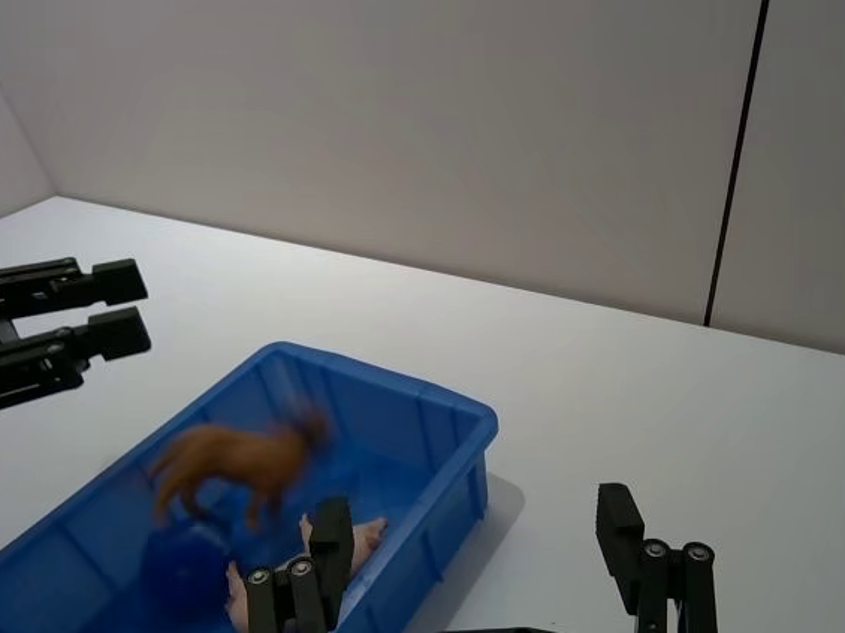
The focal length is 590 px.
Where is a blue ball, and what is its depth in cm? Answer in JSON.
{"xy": [187, 554], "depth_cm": 31.8}
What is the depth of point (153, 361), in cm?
53.7
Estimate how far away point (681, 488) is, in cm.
36.0
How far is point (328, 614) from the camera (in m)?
0.142
